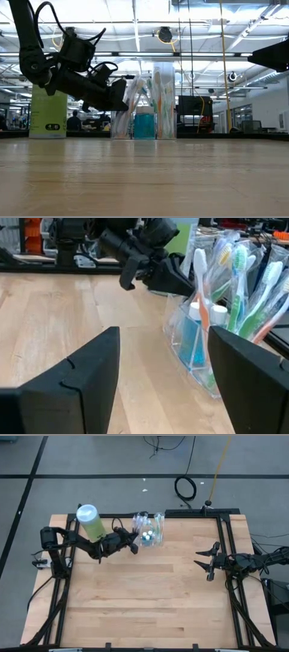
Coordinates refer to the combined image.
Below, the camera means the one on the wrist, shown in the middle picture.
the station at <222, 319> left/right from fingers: Right by 3 inches.
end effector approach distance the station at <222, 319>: 7 inches.
